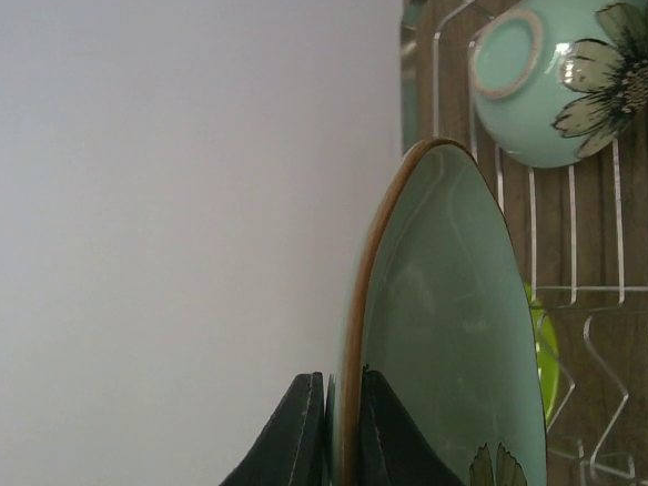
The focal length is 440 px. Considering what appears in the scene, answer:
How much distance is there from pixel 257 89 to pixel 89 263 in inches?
8.42

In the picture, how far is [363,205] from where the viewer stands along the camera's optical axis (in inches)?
18.19

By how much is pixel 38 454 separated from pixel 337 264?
0.287m

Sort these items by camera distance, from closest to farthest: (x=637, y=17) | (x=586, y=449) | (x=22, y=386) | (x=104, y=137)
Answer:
(x=637, y=17) → (x=586, y=449) → (x=22, y=386) → (x=104, y=137)

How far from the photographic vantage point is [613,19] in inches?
9.24

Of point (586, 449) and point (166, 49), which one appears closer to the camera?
point (586, 449)

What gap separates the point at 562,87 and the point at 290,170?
0.249 metres

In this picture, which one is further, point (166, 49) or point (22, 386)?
point (166, 49)

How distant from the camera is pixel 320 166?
0.440m

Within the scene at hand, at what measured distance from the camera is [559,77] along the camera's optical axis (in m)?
0.242

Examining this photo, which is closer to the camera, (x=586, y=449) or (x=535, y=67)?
(x=535, y=67)

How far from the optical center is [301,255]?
1.399ft

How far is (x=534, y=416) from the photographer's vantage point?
0.206m

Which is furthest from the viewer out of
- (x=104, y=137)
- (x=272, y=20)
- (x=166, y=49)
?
(x=272, y=20)

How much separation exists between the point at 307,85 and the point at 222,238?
0.582 feet

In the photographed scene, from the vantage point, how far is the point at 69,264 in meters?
0.336

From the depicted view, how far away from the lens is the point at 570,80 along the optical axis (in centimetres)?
24.0

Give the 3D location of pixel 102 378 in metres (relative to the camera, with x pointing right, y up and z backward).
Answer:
(-0.173, -0.106, -0.343)

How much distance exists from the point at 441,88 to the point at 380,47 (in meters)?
0.094

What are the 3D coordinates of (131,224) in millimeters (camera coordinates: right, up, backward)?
(-157, 15, -358)

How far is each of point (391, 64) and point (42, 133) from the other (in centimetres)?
35.1

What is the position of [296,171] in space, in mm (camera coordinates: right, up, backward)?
(-26, 70, -428)

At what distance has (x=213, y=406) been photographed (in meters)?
0.381
